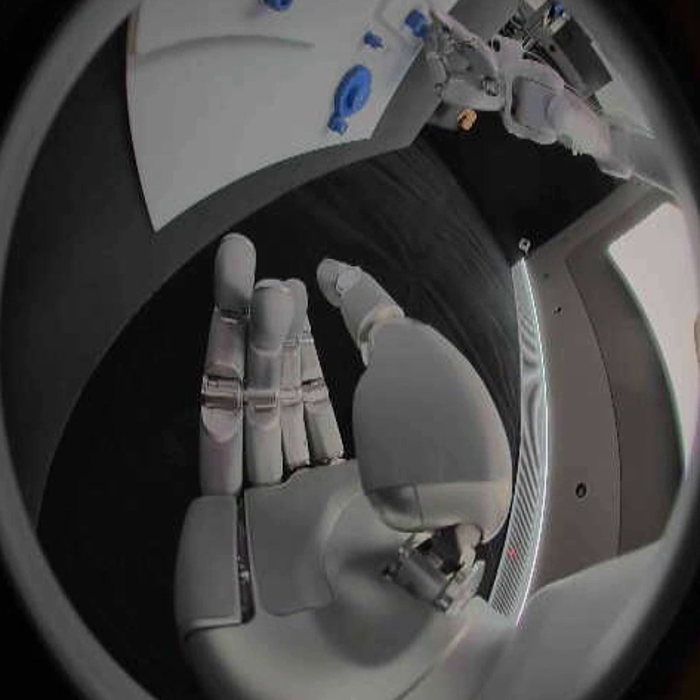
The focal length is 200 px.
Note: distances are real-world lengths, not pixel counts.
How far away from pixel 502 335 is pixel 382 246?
4.373 feet

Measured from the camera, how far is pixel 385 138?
0.386 m

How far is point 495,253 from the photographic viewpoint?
2.009 m

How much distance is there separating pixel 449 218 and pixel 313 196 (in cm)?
128.6

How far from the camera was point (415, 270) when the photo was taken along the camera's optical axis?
37.19 inches

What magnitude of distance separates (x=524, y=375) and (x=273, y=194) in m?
2.176

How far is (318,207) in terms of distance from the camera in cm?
71.9

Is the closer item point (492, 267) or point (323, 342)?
point (323, 342)

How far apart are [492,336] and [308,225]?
55.48 inches

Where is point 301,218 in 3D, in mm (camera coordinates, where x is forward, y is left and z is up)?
(663, 179, 391)

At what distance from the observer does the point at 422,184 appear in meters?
1.352

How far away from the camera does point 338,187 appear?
2.671 feet

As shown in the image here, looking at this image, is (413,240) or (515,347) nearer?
(413,240)

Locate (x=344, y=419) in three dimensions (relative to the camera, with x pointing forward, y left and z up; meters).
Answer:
(0.570, 0.017, -0.163)

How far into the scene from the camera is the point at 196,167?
102 millimetres

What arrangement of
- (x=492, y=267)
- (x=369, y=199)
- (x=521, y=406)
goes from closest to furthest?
(x=369, y=199), (x=521, y=406), (x=492, y=267)

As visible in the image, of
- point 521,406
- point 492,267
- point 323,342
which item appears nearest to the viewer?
point 323,342

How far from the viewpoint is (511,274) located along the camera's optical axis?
2259 millimetres

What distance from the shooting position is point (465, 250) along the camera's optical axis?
142.5cm

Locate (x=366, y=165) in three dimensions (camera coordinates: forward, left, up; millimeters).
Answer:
(994, -102, 885)

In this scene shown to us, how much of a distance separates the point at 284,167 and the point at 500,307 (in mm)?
2071

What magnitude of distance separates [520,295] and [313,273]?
2.662 metres

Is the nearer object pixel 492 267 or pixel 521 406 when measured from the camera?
pixel 521 406
